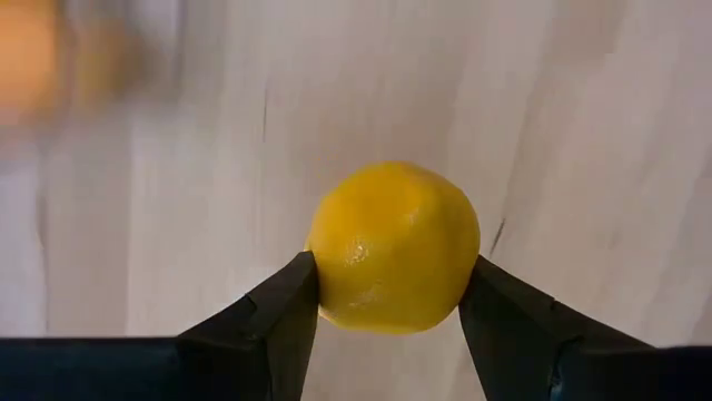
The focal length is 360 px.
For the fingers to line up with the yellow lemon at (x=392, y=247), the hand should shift 0.2 cm to the left.
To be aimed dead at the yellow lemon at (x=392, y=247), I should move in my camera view up.
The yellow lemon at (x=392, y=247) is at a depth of 8.6 cm.
